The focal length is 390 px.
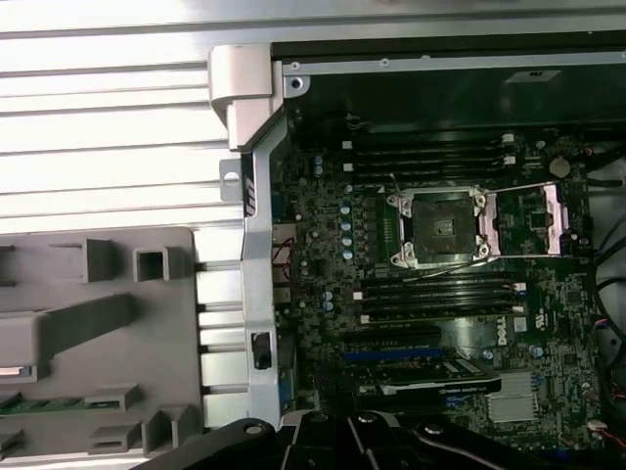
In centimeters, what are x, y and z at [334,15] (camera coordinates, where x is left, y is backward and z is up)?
(-2.3, -38.7, 22.4)

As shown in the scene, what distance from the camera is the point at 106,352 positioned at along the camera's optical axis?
0.367 m

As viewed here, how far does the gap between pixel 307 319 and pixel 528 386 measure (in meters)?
0.214

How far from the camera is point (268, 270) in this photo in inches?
8.18

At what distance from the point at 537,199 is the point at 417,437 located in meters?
0.333

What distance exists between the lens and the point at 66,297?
1.207 ft

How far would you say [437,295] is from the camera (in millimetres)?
359

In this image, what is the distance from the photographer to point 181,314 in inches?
14.60

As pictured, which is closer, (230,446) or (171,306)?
(230,446)

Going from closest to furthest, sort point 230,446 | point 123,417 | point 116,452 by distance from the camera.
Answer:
1. point 230,446
2. point 116,452
3. point 123,417

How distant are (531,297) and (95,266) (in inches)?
15.79

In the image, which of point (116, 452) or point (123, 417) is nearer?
point (116, 452)

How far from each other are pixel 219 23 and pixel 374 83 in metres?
0.232

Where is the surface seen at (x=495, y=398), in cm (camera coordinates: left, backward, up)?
(-16.9, -35.4, -14.6)

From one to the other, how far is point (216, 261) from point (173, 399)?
136mm

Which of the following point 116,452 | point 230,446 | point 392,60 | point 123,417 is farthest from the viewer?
point 123,417

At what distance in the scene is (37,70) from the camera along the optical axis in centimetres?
38.0

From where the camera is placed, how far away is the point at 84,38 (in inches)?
15.05

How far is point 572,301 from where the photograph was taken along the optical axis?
0.362 m

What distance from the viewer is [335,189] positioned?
36.0cm

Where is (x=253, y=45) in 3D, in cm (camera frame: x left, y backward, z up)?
(3.1, -21.1, 10.6)

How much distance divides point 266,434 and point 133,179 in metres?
0.341

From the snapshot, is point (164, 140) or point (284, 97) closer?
point (284, 97)
